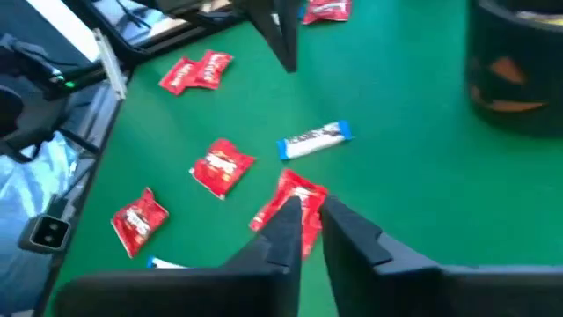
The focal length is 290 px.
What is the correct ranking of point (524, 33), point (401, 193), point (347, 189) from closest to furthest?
point (524, 33) → point (401, 193) → point (347, 189)

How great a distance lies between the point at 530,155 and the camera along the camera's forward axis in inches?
10.78

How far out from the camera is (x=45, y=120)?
4.051 feet

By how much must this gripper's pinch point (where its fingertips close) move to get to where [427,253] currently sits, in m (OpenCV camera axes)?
(0.119, 0.068, 0.151)

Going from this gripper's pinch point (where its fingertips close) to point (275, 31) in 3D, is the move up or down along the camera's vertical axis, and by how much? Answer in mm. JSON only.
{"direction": "up", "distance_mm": 131}

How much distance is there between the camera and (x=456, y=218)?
267 millimetres

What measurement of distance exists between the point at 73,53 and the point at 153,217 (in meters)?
2.83

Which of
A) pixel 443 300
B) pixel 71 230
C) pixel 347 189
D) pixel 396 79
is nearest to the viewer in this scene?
pixel 443 300

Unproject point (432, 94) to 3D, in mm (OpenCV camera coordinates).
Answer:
(181, -78, 350)

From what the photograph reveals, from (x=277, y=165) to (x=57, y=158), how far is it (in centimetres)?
214.0

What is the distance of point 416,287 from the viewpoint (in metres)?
0.04

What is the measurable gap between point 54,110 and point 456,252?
1.58m

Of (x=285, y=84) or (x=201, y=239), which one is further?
(x=285, y=84)

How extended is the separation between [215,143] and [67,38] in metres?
2.82

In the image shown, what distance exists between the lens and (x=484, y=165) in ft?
0.93

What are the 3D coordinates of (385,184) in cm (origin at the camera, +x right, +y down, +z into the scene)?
(10.8, 2.8, 30.9)

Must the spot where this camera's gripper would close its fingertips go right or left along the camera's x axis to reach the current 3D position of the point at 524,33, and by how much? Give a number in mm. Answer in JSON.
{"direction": "right", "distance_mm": 155}

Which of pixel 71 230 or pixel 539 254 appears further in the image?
pixel 71 230

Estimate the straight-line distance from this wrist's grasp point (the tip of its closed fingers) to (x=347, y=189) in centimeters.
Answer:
22.0

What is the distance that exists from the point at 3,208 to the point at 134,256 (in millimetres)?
1740

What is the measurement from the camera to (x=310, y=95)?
0.42 metres

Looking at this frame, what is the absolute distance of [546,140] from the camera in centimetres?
27.5

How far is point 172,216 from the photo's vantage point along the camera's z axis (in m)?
0.39

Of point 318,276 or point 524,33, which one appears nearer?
point 524,33

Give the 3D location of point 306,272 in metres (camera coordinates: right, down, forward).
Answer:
(0.021, 0.115, 0.287)

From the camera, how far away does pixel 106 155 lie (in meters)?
0.53

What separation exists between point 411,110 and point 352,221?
0.31 meters
